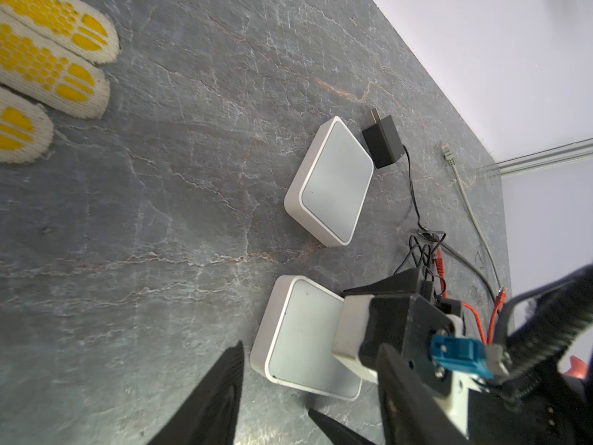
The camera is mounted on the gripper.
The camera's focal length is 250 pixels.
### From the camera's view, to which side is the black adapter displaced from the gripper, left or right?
Right.

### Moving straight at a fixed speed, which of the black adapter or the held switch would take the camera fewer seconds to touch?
The held switch.

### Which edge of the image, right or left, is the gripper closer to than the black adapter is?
Left.

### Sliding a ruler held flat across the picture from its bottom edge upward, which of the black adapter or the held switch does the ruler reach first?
The held switch.

